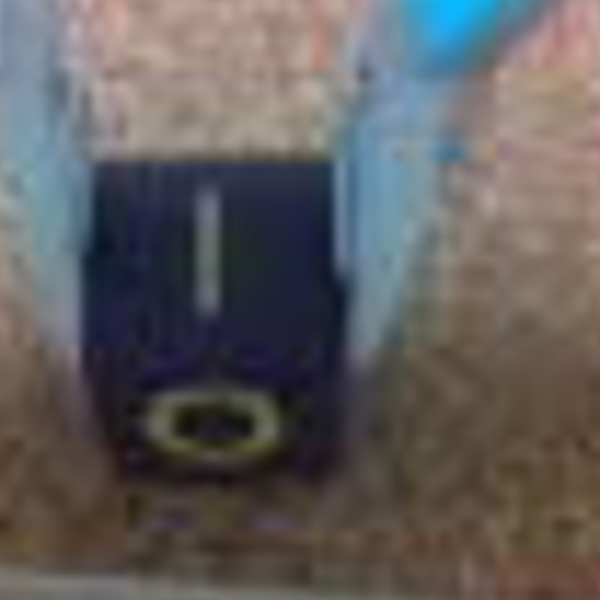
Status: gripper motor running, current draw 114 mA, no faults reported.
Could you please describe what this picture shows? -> A dark purple block with a yellow bar and a yellow ring on it sits between two pale grey gripper fingers, above a speckled brown surface.
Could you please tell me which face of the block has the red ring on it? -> The ring is actually yellow rather than red, and it is on the block face nearer the bottom of the picture.
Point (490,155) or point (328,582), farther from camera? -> Point (490,155).
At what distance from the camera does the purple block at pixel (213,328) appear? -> 6.9 inches.
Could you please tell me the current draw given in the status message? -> The reported current draw is 114 mA.
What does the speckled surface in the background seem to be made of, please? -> It looks like it could be cork.
